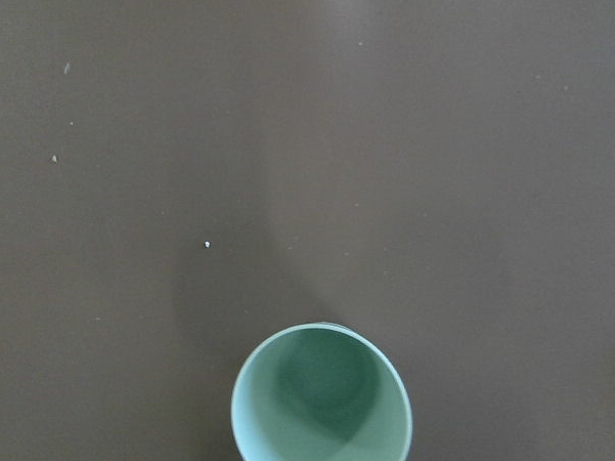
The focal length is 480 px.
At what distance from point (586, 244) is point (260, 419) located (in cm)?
21.0

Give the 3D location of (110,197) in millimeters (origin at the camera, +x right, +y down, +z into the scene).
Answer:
(-124, -21, 300)

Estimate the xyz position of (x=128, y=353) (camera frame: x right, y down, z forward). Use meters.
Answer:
(-0.110, 0.076, 0.293)

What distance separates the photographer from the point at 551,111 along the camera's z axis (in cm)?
28.5

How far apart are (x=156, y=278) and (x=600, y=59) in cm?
30.1

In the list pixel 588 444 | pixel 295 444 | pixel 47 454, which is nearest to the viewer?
pixel 295 444

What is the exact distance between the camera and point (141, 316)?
0.965 feet

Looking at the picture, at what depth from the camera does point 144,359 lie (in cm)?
29.2

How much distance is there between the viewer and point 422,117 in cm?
29.0

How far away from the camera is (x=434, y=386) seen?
280 mm

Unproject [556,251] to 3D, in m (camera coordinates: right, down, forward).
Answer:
(0.147, 0.012, 0.280)

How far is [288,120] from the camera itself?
0.295 meters

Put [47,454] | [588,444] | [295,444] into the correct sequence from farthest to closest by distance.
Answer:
[47,454] > [588,444] > [295,444]

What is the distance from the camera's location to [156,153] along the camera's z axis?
0.983 feet

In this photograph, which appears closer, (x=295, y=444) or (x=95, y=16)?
(x=295, y=444)

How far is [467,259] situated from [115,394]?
228 mm

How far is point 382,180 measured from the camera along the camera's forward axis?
0.289 meters

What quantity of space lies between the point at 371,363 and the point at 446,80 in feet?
0.576

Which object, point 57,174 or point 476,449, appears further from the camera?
point 57,174

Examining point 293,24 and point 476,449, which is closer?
point 476,449

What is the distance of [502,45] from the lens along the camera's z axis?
0.289 meters

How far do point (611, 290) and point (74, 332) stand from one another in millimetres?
324

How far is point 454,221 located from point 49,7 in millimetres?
294
